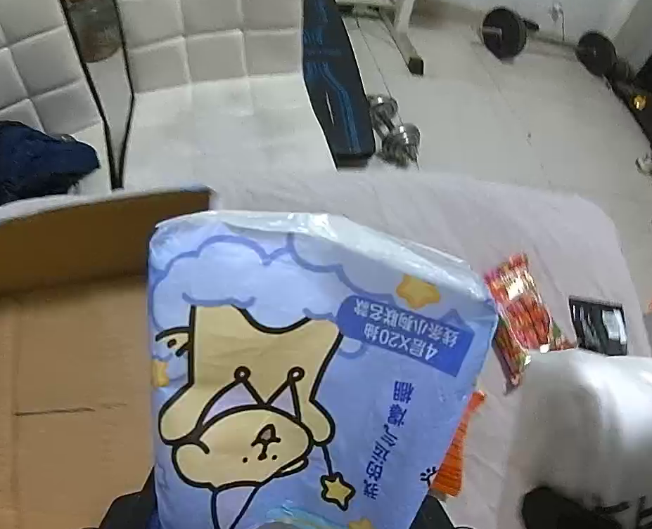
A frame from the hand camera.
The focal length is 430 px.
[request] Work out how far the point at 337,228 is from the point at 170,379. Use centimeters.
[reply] 3.6
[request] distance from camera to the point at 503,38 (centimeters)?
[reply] 186.3
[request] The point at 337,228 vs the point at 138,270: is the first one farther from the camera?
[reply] no
